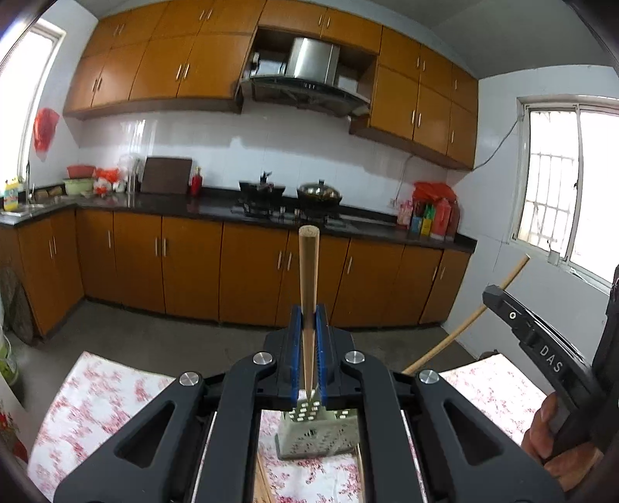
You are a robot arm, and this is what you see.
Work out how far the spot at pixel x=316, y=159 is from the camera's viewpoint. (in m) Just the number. 1.799
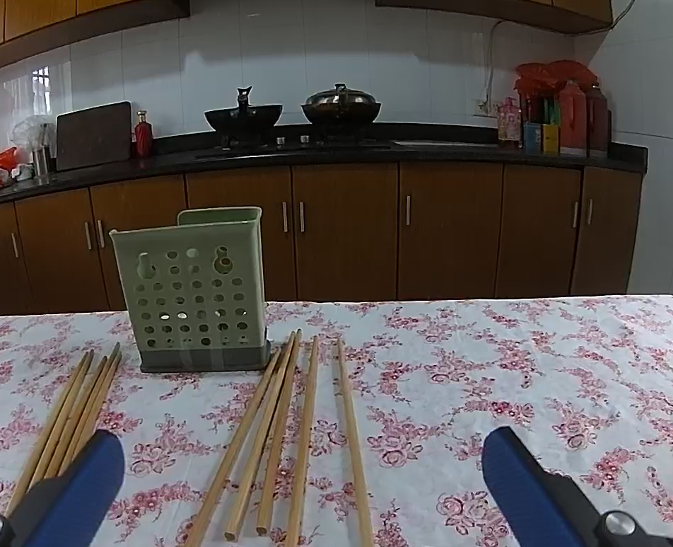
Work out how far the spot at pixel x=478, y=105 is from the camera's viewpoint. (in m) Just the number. 1.993
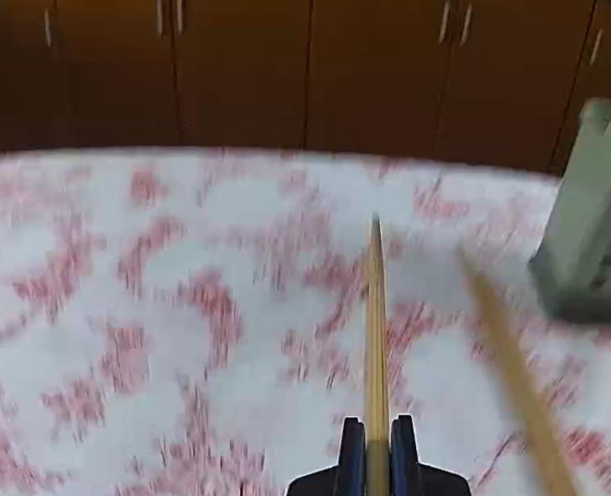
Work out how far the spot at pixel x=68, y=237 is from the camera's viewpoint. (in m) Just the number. 0.297
